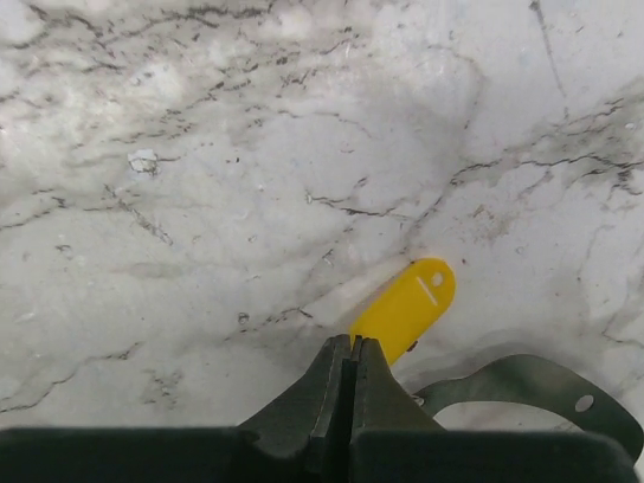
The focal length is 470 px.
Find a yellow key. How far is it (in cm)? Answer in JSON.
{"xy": [405, 309], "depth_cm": 16.4}
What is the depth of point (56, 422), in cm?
14.9
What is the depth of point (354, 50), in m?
0.140
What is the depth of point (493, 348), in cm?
18.6
